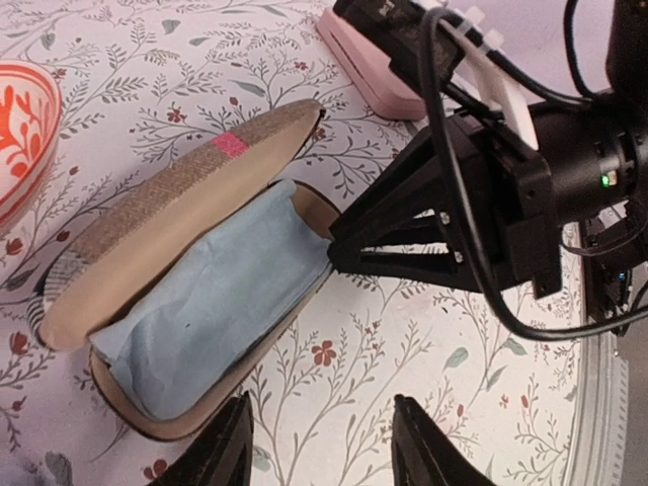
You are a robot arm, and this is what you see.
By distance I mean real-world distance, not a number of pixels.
How far would I have to move to get from the spot at [566, 275] to the spot at [106, 368] in a straight line? Answer: Approx. 40.2 cm
Based on this photo, what's the distance between the spot at [593, 278] and the spot at [578, 215]? Answer: Approx. 28.3 cm
From the camera, how far is the spot at [593, 278]? Answer: Approx. 31.5 cm
What's farther from the viewpoint: the spot at [195, 87] or the spot at [578, 215]? Answer: The spot at [195, 87]
Which is nearer to us in this shot, the spot at [210, 388] or the spot at [448, 390]? Answer: The spot at [210, 388]
What depth would a depth sensor at the camera report for the spot at [566, 275]? Answer: Approx. 30.6 cm
What is the distance between the camera and the spot at [106, 368]? Answer: Approx. 12.2 cm
